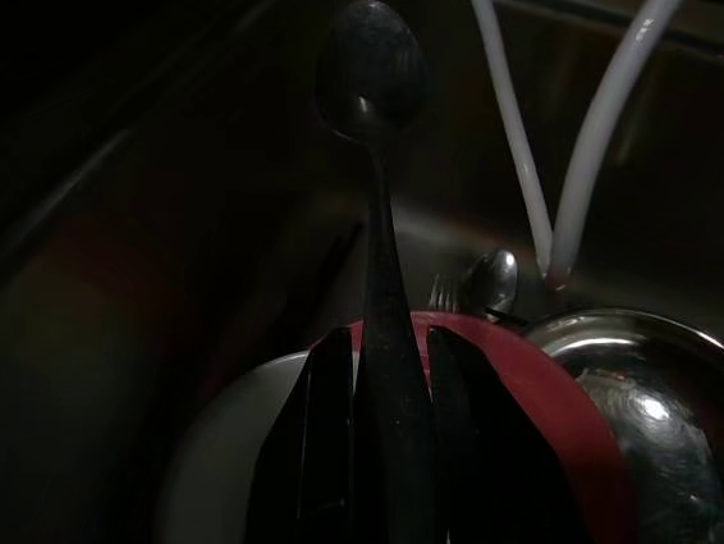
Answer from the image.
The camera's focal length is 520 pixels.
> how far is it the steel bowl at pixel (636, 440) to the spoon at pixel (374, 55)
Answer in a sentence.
They're about 27.9cm apart.
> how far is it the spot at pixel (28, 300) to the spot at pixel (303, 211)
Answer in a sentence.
They're about 23.2cm apart.
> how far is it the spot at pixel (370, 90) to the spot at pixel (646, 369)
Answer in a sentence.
They're about 27.8cm apart.
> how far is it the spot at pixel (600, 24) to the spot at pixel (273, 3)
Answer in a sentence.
They're about 19.2cm apart.
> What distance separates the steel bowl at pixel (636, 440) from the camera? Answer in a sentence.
That's 31.1cm.
